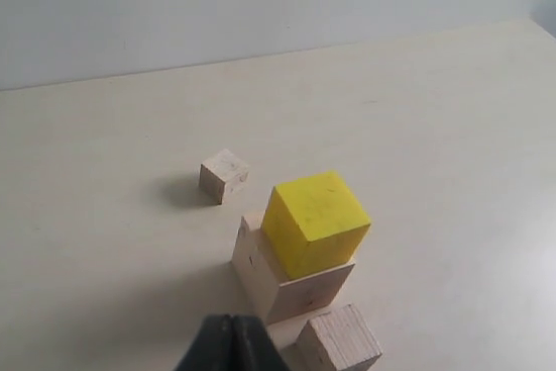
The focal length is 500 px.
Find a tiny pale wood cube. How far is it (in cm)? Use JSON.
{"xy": [337, 344], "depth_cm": 41.8}
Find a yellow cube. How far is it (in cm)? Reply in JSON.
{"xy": [315, 222], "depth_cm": 39.2}
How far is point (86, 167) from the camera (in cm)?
57.6
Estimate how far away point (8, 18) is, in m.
0.57
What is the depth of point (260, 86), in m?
0.72
